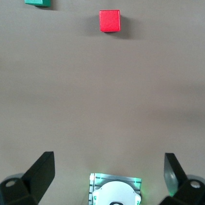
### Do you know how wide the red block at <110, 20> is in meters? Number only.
0.051

